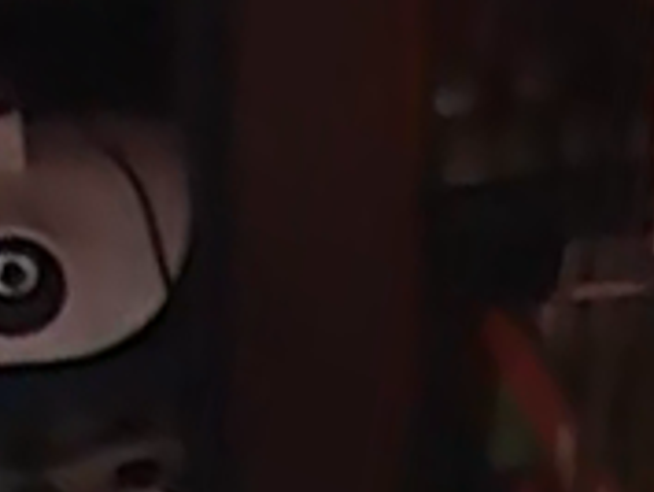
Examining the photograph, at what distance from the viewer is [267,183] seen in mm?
1744

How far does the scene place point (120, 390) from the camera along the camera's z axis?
70.42 inches

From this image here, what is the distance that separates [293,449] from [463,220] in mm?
322

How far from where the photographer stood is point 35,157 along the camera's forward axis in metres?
1.505

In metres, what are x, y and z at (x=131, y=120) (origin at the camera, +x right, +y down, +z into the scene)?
(-0.136, -0.087, 1.493)

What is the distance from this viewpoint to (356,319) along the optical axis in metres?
1.735

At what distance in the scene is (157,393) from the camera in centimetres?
178.2

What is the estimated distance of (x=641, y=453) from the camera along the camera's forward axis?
4.278 feet

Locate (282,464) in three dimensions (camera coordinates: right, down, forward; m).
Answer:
(-0.039, 0.190, 1.854)

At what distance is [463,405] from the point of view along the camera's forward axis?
1.654 m

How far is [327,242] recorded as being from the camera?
67.90 inches

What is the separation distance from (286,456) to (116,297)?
1.313 ft

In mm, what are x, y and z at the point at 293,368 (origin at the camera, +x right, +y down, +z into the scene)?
(-28, 104, 1807)

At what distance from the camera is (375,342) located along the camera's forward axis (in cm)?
172.8
